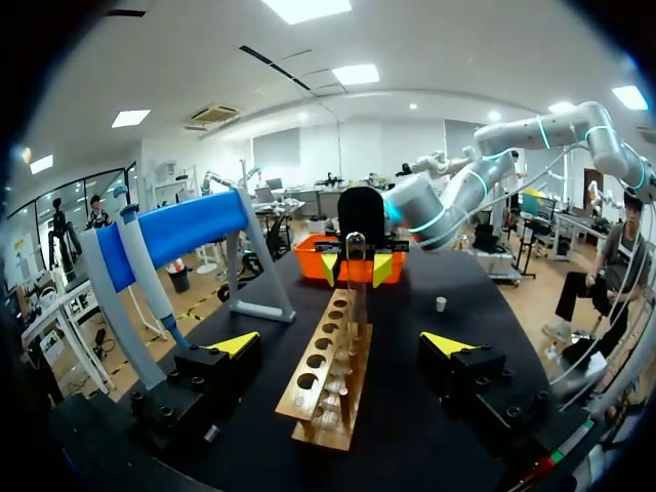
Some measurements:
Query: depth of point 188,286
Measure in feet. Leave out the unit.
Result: 7.0
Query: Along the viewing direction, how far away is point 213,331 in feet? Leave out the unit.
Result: 1.3
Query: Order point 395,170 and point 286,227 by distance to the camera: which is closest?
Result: point 286,227
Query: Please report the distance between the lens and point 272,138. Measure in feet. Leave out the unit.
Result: 17.4
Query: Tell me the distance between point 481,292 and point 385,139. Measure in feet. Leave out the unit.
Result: 16.6
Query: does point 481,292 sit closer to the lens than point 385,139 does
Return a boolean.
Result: true
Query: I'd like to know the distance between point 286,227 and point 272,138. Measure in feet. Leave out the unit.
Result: 13.4
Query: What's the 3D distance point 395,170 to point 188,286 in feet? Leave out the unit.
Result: 15.5
